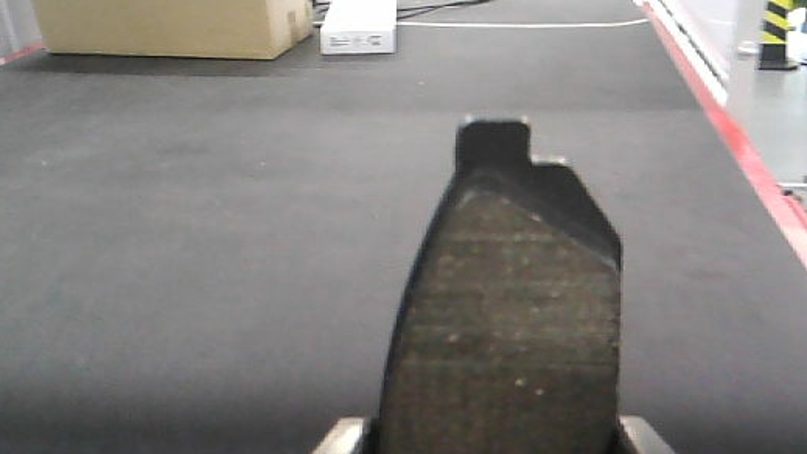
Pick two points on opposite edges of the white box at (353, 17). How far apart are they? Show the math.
True size ≈ 13.9 cm
Edges: (325, 17), (395, 17)
Size in the image = 395 - 325 = 70 px
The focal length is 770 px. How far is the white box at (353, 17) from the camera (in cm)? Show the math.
Distance from the camera = focal length × true size / size in the image = 770 × 13.9 / 70 = 152.9 cm
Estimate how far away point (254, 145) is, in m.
1.04
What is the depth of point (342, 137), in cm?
106.8
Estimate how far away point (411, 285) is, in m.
0.12
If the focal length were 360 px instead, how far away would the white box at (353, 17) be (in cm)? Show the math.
Distance from the camera = focal length × true size / size in the image = 360 × 13.9 / 70 = 71.5 cm
